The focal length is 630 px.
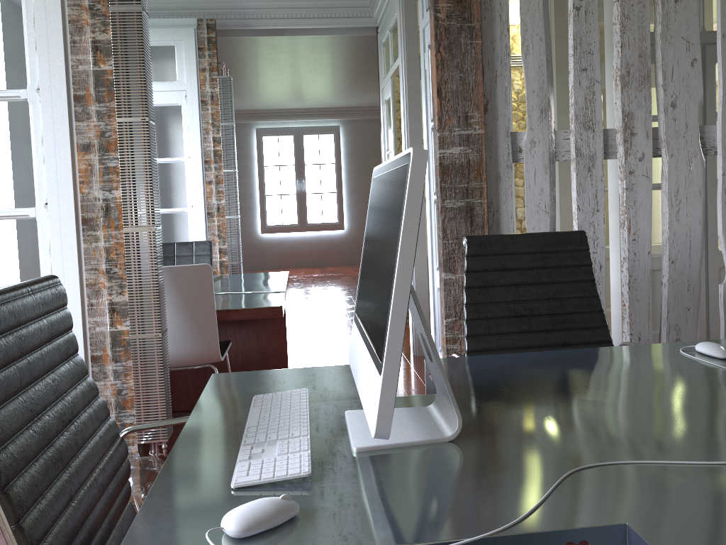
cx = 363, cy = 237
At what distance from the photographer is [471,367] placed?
152 centimetres

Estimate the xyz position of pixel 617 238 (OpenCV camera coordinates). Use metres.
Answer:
(1.61, 0.00, 3.96)

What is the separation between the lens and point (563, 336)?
2.02 metres

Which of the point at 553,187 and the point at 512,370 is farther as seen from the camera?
the point at 553,187

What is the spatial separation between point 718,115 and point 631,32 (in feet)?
1.59

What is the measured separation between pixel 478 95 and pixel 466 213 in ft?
1.45

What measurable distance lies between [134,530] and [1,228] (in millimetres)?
1867

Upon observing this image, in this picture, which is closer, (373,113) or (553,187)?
(553,187)

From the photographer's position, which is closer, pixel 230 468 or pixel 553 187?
pixel 230 468

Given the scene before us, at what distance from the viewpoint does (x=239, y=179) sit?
11.9 metres

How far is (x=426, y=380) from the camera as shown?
1.62m

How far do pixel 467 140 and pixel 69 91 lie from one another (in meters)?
1.48

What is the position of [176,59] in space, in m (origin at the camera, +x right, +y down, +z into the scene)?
(-1.59, -1.51, 5.34)

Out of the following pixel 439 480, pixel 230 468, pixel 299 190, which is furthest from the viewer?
pixel 299 190

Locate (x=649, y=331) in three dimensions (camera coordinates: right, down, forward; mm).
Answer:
(1135, 373, 2484)

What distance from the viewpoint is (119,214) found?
2.31 m

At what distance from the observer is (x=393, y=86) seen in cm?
523

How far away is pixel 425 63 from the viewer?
12.4 feet

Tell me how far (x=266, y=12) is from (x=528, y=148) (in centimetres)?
393

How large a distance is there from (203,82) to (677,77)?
395 cm

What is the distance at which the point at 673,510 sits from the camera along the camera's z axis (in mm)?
800

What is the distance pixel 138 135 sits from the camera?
228 cm

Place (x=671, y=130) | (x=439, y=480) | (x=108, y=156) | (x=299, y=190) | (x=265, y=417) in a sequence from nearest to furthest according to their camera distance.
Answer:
(x=439, y=480)
(x=265, y=417)
(x=108, y=156)
(x=671, y=130)
(x=299, y=190)
